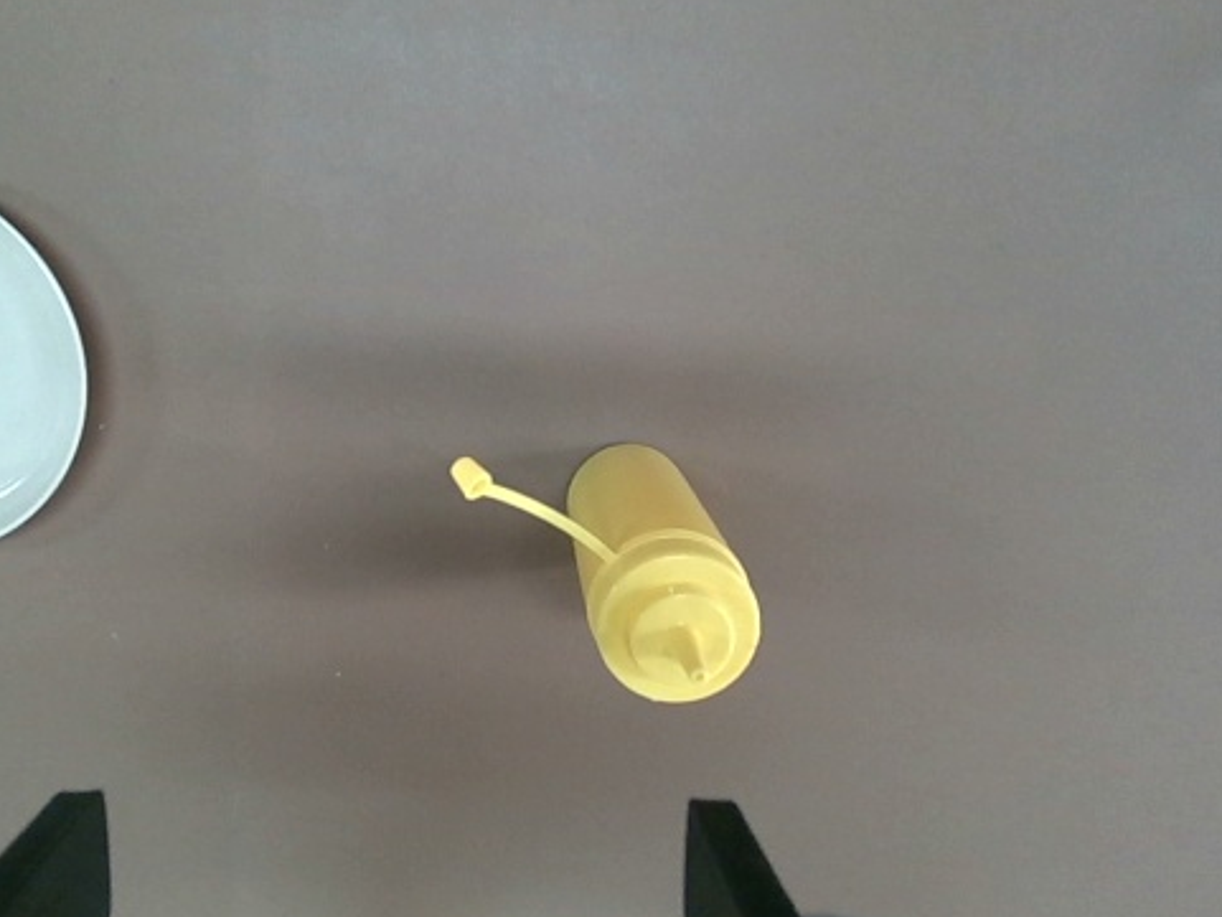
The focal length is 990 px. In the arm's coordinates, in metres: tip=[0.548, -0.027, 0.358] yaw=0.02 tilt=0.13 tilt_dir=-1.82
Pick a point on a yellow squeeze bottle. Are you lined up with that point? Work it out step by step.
Yellow squeeze bottle: at (669, 595)
Going straight down, the gripper lands at: (466, 412)
Gap right in the picture ≈ 0.078 m
Gap up in the picture ≈ -0.037 m
Picture right, in the arm's axes = (cos(yaw), sin(yaw)) = (cos(0.02), sin(0.02)) = (1.000, 0.020)
Picture up, in the arm's axes = (-sin(yaw), cos(yaw)) = (-0.020, 1.000)
Move = gap right · picture right + gap up · picture up = 0.078 · (1.000, 0.020) + (-0.037) · (-0.020, 1.000) = (0.079, -0.035) m
Target = tip + move = (0.548, -0.027) + (0.079, -0.035) = (0.627, -0.062) m
Length of the move = √(0.079² + (-0.035)²) = 0.086 m
Lined up (within 0.02 m)? 0.086 ≥ 0.02, so no
